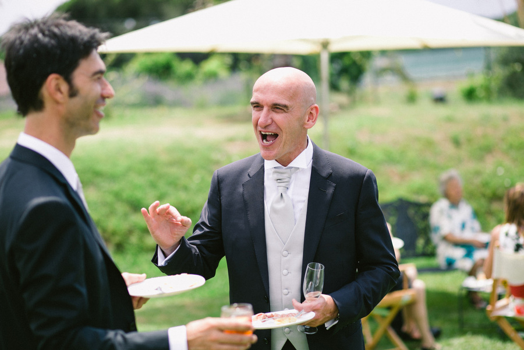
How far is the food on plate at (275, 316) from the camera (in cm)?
224.8
